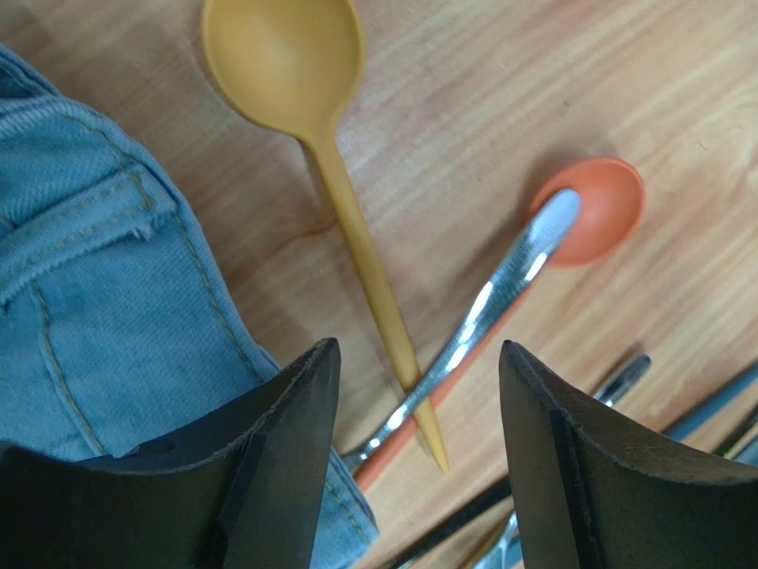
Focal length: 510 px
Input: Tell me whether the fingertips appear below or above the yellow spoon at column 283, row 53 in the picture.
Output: below
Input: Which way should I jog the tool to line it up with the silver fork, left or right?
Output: right
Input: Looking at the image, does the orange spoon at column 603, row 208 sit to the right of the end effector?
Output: yes
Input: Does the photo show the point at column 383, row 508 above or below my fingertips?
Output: below
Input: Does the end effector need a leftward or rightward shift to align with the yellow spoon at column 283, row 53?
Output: left
